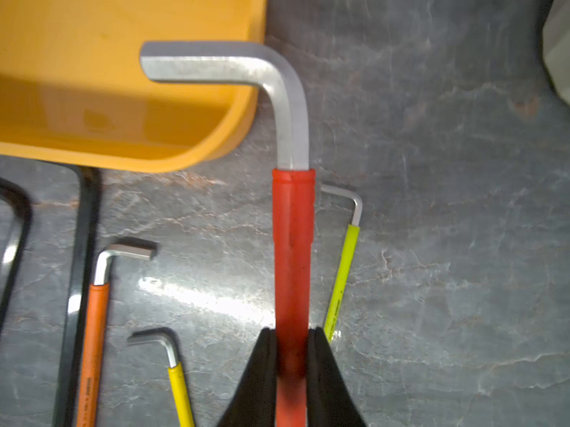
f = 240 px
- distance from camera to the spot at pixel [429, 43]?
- 16.0 cm
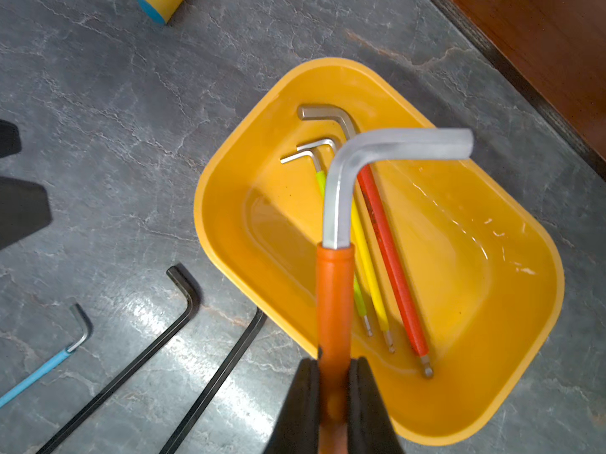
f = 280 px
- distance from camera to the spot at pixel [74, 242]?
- 25.8 cm
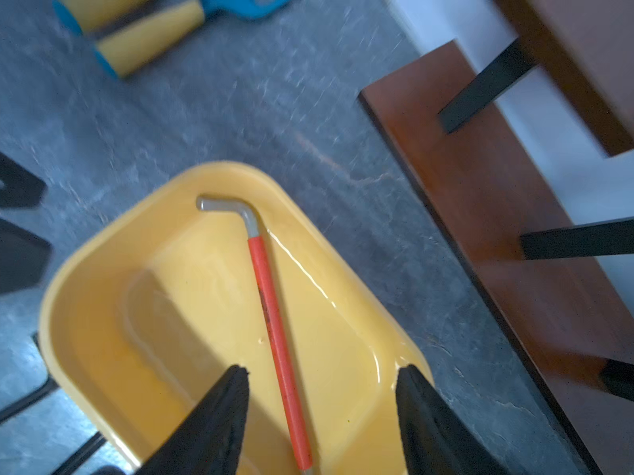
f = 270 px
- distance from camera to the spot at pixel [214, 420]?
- 7.4 cm
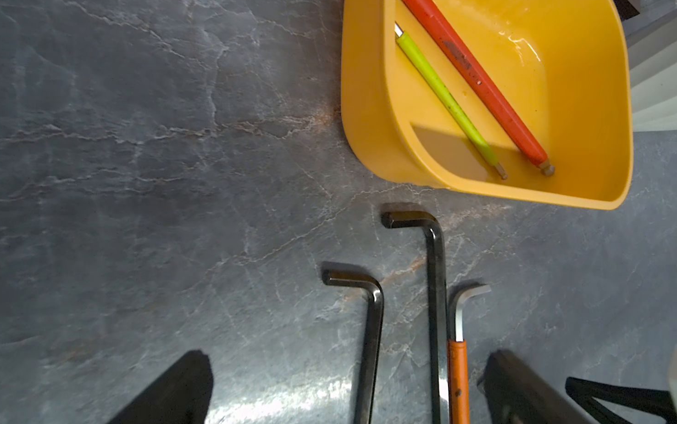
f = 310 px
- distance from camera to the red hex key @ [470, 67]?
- 22.6 cm
